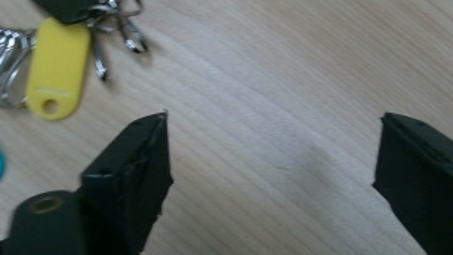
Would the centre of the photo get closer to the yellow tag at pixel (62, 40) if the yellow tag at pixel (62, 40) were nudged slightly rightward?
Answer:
yes
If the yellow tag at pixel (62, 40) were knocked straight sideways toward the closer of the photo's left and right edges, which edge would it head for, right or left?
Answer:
left
